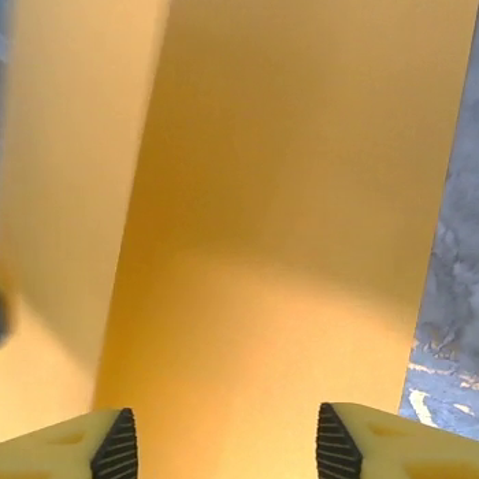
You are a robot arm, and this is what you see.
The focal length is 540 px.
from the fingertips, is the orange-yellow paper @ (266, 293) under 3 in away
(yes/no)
yes
